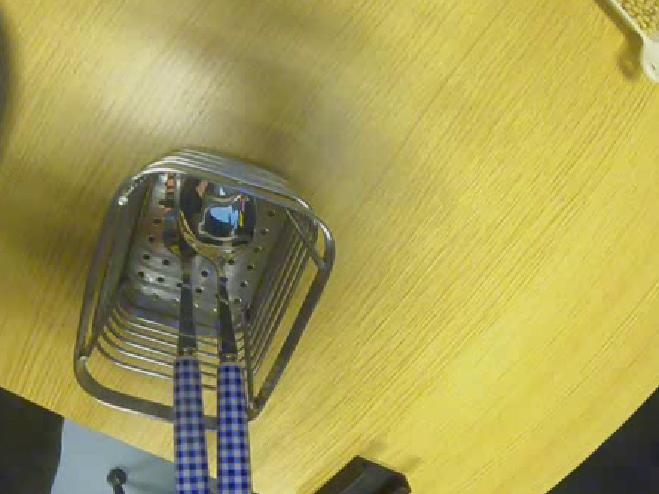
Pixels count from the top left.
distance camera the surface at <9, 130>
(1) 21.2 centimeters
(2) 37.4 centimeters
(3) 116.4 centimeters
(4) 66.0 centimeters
1

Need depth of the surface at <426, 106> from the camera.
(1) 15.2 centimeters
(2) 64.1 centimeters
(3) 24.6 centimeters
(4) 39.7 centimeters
3

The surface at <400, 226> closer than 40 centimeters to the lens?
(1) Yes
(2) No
1

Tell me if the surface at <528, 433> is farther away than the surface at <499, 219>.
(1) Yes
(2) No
1

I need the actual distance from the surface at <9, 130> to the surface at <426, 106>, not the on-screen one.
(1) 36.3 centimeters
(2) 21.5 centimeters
2

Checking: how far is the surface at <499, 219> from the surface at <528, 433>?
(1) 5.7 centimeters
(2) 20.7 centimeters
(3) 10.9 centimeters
2

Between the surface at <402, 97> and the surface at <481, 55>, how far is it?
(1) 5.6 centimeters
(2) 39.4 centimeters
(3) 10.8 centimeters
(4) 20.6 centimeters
1

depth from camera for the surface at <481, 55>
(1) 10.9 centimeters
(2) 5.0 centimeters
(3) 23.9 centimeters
3

